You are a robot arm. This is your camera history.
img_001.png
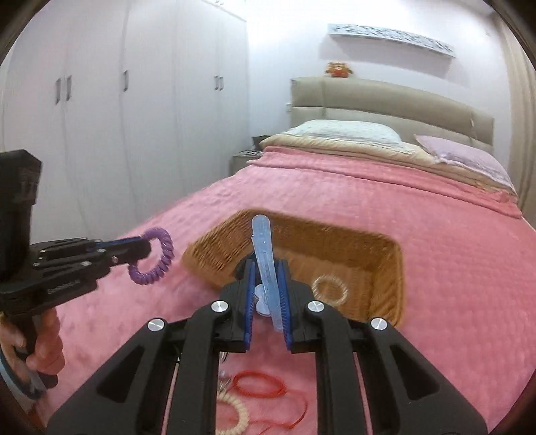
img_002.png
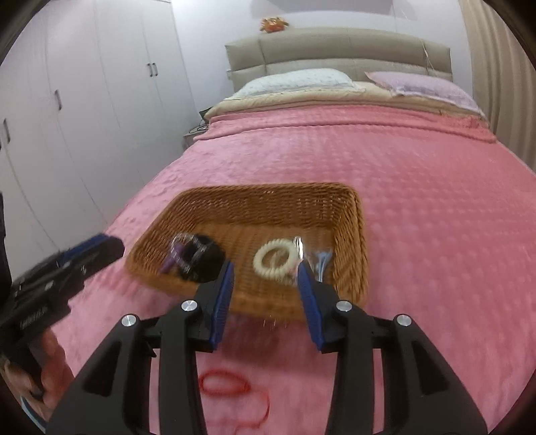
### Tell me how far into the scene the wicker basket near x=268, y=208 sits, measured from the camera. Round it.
It's about 31 centimeters away.

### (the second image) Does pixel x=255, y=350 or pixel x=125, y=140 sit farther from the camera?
Pixel x=125, y=140 is farther.

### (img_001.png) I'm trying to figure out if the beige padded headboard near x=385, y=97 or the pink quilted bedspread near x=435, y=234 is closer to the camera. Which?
The pink quilted bedspread, by the look of it.

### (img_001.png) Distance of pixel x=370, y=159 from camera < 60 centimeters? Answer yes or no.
No

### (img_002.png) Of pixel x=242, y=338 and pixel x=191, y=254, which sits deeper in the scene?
Pixel x=191, y=254 is more distant.

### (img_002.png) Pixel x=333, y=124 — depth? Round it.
It's 73 centimeters away.

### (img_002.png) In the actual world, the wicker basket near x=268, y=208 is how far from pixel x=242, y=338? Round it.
About 19 centimeters.

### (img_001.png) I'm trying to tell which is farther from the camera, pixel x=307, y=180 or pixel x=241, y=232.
Pixel x=307, y=180 lies farther out.

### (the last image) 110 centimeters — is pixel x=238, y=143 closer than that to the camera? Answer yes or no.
Yes

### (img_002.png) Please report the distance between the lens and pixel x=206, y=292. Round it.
Approximately 9 centimeters.

